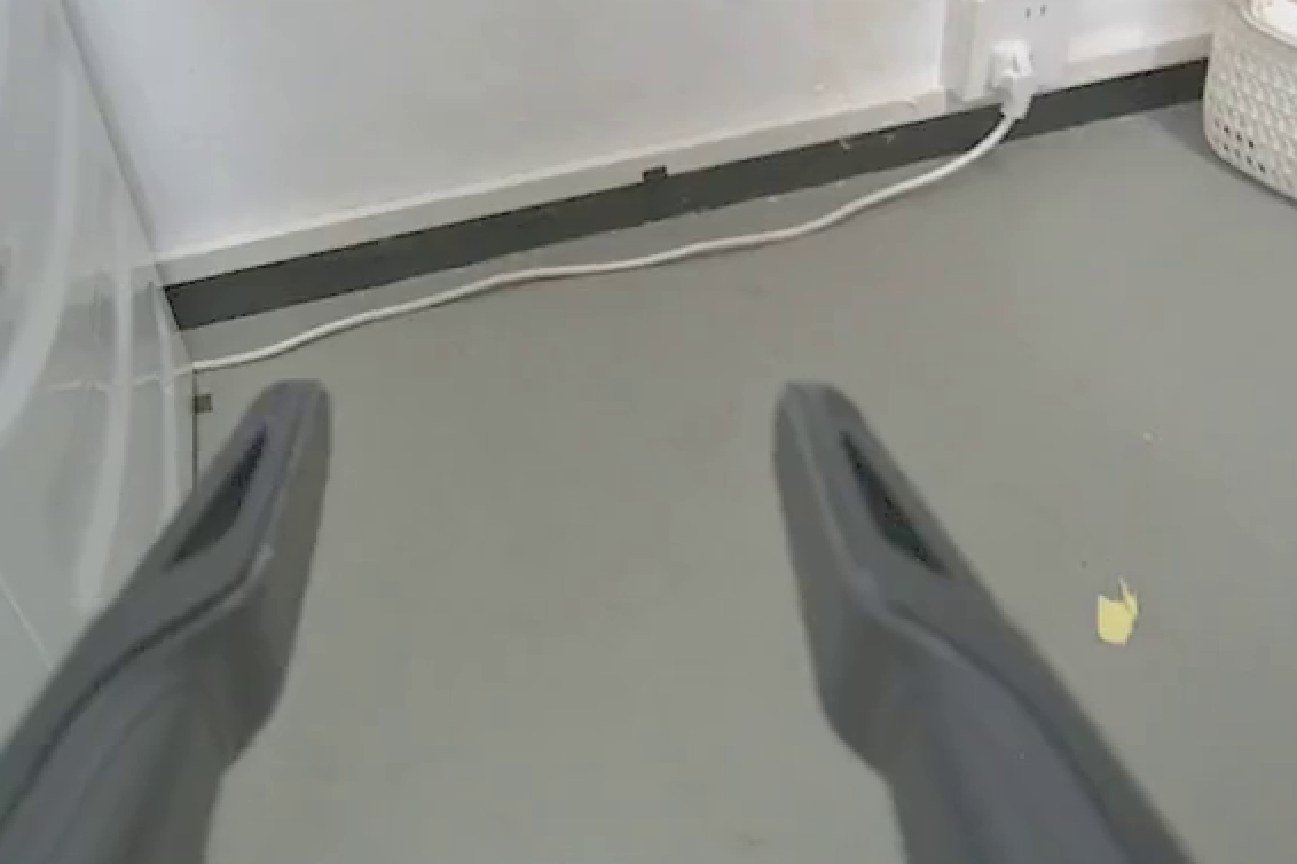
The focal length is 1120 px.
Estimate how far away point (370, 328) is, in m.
0.878
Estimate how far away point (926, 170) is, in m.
0.936
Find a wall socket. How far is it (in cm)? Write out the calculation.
Position in the image: (1007, 19)
Endpoints: (945, 31), (1071, 41)
Size in pixels = √((1071 − 945)² + (41 − 31)²) = 126 px
Physical size ≈ 10.3 cm
Distance = focal length × physical size / size in pixels = 1120 × 10.3 / 126 = 91.6 cm
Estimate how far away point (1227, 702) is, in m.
0.560
